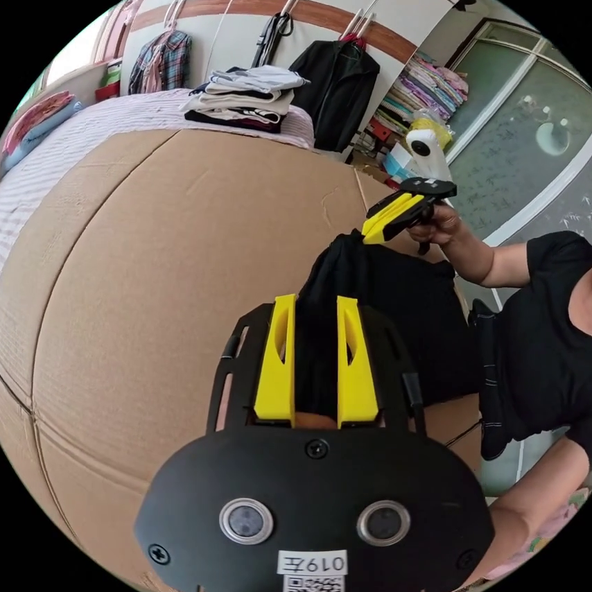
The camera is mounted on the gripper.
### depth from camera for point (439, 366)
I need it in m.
About 0.258 m

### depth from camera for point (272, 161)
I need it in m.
About 0.446 m

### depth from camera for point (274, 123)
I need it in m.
About 0.558 m

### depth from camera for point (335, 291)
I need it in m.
About 0.272 m

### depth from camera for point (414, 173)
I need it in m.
About 1.666 m

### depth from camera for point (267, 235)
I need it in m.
About 0.328 m

